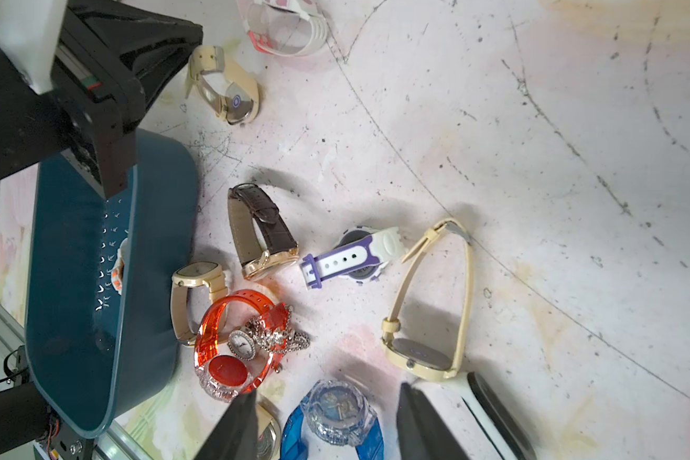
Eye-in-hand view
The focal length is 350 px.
Which object is more distant from the gripper's fingertips, the brown-strapped watch at (250, 205) or the red watch at (222, 371)? red watch
In this photo, which way must the red watch at (222, 371) travel vertically to reach the purple-and-white sport watch at (368, 248): up or down? up
As seen in the picture, which way should the gripper move horizontally to make room between itself and the purple-and-white sport watch at (368, 248)? left
